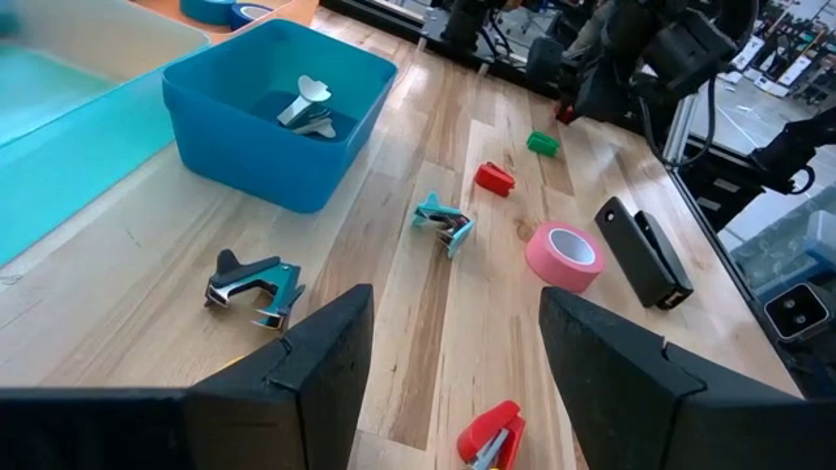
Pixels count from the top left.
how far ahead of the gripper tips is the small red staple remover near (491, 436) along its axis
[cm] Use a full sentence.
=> In the pointing direction, the distance still to close between the jaws and the small red staple remover near (491, 436) is 7.3 cm.
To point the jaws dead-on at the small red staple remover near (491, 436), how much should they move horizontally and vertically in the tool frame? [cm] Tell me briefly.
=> Go 2.6 cm right and 11.5 cm down.
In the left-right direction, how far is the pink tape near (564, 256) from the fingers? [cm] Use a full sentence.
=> The side-to-side move that centers the gripper on the pink tape near (564, 256) is 10.6 cm right.
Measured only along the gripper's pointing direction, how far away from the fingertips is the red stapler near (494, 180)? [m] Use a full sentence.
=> Ignoring sideways offset, the red stapler near (494, 180) is ahead of the fingertips along the gripper's pointing direction by 0.319 m.
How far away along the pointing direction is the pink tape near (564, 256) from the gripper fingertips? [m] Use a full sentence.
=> Projected onto the approach axis, the distance from the fingertips to the pink tape near (564, 256) comes to 0.221 m.
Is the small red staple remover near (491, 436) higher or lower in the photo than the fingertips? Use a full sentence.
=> The small red staple remover near (491, 436) is lower in the photo.
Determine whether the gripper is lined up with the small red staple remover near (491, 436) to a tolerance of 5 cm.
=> No.
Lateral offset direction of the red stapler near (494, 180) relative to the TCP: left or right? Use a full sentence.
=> Relative to the gripper, the red stapler near (494, 180) is on the right.
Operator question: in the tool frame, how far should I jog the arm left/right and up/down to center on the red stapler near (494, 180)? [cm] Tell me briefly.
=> Move 6.2 cm right and 3.4 cm down.
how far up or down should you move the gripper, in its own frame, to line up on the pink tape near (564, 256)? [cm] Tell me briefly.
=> Shift 7.5 cm down.
